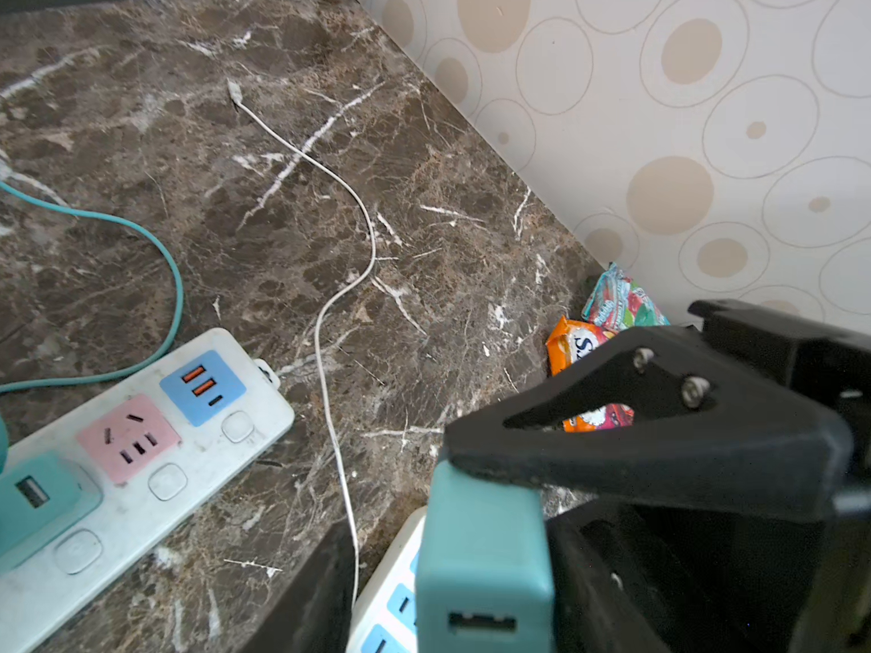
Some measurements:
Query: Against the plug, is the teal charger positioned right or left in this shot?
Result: Left
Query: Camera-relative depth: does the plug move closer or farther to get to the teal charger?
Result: Farther
